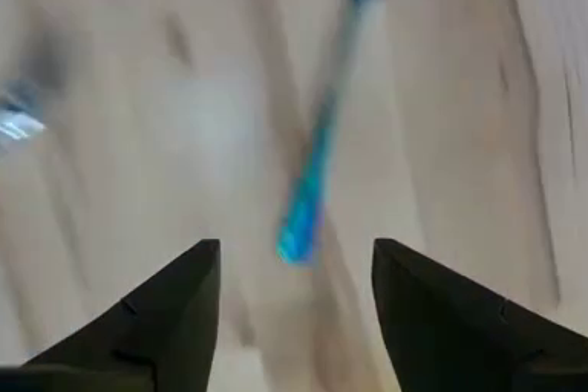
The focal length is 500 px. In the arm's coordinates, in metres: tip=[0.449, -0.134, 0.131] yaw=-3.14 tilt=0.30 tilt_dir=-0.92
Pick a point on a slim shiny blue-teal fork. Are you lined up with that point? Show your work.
Slim shiny blue-teal fork: pixel (308, 190)
Spot straight below the gripper: (335, 189)
Gap right in the picture: about -0.012 m
Gap up in the picture: about -0.002 m
Picture right, in the arm's axes = (cos(yaw), sin(yaw)) = (cos(-3.14), sin(-3.14)) = (-1.000, -0.002)
Picture up, in the arm's axes = (-sin(yaw), cos(yaw)) = (0.002, -1.000)
Move = gap right * picture right + gap up * picture up = -0.012 * (-1.000, -0.002) + (-0.002) * (0.002, -1.000) = (0.012, 0.002) m
Target = tip + move = (0.449, -0.134) + (0.012, 0.002) = (0.461, -0.132) m
Length of the move = sqrt(0.012^2 + 0.002^2) = 0.012 m
Lined up (within 0.02 m)? 0.012 < 0.02, so yes
